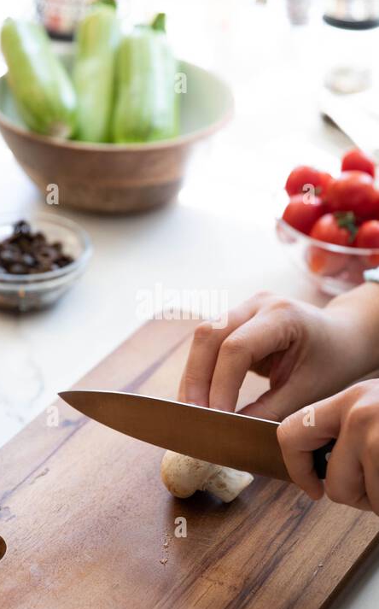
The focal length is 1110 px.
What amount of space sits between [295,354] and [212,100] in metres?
0.55

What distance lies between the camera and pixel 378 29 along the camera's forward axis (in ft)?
5.22

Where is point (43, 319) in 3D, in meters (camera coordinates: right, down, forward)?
(-0.15, 0.02, 1.15)

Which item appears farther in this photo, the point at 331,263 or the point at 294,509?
the point at 331,263

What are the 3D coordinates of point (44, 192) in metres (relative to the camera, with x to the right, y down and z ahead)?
(-0.17, -0.13, 1.34)

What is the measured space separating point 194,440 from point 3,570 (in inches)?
6.7

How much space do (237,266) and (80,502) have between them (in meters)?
0.45

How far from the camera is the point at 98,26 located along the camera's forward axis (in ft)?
4.57

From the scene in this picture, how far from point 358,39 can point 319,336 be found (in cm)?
77

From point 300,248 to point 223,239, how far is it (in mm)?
146

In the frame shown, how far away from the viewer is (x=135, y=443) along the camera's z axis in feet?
3.07

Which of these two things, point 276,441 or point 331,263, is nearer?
point 276,441

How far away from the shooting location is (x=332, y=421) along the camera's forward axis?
756mm

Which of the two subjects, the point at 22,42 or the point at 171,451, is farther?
the point at 22,42

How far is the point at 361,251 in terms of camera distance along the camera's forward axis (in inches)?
45.0

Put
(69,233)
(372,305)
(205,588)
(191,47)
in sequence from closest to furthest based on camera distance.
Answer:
(205,588)
(372,305)
(69,233)
(191,47)

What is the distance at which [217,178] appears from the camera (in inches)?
56.2

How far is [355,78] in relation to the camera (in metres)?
1.62

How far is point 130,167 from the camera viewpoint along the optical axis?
1.26 m

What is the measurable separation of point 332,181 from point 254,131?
0.34 metres

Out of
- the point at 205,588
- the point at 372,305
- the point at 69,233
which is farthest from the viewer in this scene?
the point at 69,233

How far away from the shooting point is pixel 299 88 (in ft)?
5.44

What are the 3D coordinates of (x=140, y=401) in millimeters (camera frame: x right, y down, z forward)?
(-38, 75, 863)
